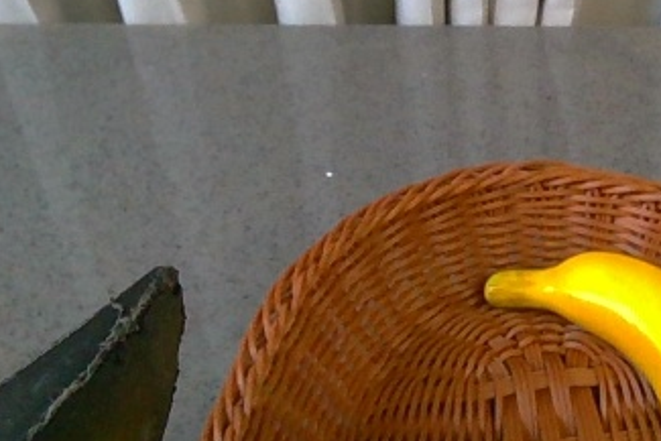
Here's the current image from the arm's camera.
Question: How far are you from the wicker basket at pixel (407, 433)? Measure from the fingertips. Roughly is fine. Answer in a sentence.
Answer: The wicker basket at pixel (407, 433) lies roughly 10 inches from the fingertips.

